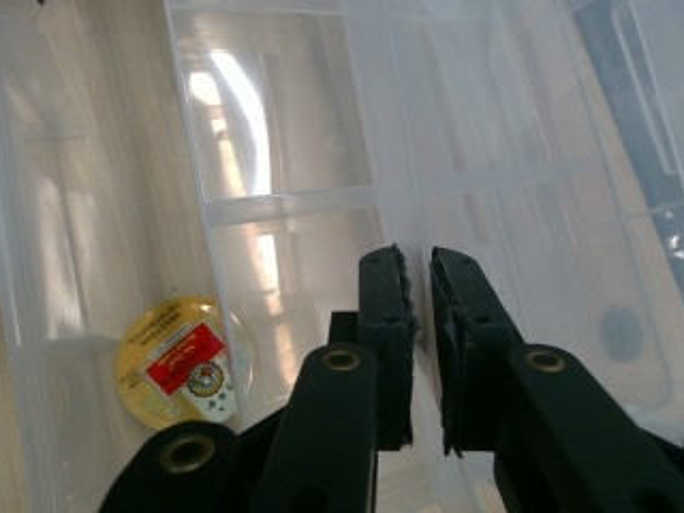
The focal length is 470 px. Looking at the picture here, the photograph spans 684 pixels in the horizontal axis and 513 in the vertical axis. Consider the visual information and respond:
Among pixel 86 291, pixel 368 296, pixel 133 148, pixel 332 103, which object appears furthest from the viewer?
pixel 332 103

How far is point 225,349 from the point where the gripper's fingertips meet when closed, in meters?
0.157

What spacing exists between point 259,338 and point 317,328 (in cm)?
3.4

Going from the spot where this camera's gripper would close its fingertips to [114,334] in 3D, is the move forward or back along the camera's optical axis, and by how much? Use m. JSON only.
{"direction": "forward", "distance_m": 0.144}

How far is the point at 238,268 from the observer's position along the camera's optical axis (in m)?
0.274

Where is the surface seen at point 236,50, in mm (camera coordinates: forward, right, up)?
(300, -67, 131)

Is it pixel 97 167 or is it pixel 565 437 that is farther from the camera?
pixel 97 167

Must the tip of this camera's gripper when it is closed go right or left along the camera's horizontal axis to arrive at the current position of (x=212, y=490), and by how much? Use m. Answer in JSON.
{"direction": "left", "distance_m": 0.031}

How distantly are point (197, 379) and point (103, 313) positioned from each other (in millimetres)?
66

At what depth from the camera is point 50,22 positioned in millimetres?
278

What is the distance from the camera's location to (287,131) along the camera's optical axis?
29.9 cm

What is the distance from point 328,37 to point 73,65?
158 mm

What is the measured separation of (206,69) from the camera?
292mm

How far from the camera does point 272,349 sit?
267 millimetres

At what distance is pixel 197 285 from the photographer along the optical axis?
0.895 ft

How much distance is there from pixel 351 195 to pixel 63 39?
0.190 m

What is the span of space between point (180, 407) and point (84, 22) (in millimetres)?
231

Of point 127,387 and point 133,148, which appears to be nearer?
point 127,387

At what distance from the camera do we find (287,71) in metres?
0.307

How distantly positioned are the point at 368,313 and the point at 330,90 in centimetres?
26.0

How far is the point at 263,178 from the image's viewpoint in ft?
0.950

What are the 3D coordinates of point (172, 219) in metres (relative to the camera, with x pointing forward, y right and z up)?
(0.276, -0.098, 0.022)

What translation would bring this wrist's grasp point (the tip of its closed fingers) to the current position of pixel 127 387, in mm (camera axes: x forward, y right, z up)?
(119, -120, -57)

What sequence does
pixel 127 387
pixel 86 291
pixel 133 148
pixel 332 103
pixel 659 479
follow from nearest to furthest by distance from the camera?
pixel 659 479
pixel 127 387
pixel 86 291
pixel 133 148
pixel 332 103

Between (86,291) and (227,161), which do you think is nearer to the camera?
(86,291)

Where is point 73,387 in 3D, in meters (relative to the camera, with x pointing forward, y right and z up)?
(0.245, -0.136, -0.067)

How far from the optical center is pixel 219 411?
0.784ft
